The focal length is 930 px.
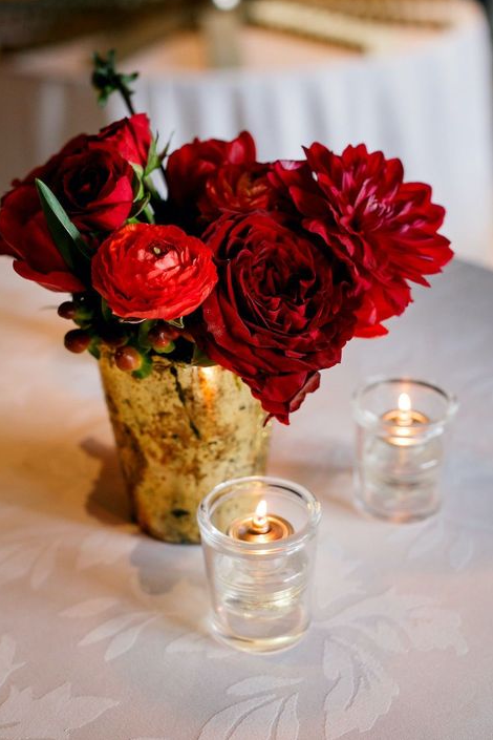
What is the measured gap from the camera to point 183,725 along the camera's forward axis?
508mm

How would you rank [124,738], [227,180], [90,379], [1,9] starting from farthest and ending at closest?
[1,9] → [90,379] → [227,180] → [124,738]

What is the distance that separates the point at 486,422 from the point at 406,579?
0.22 meters

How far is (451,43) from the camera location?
6.35 ft

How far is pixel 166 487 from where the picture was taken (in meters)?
0.64

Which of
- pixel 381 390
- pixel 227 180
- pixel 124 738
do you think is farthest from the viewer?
pixel 381 390

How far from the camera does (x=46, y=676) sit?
0.55 m

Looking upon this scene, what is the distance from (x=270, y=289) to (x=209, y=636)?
0.22 m

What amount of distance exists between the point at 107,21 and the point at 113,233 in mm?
1749

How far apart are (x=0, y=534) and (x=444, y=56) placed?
1578 mm

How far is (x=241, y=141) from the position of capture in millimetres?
625

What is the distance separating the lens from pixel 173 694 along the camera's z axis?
53cm

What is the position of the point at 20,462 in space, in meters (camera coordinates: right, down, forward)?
(-0.18, 0.07, 0.75)

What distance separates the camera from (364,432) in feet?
2.26

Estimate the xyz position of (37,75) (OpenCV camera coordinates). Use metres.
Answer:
(-0.40, -0.56, 1.77)

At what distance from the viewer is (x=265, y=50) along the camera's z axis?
1.92 meters

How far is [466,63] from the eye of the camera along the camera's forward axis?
204cm

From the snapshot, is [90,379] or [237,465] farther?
[90,379]

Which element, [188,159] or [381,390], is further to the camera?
[381,390]

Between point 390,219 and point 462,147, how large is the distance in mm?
1719

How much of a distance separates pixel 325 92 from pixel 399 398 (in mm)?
1186

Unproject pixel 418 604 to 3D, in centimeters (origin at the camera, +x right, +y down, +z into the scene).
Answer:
(11, 15, 60)

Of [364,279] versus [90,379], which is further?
[90,379]
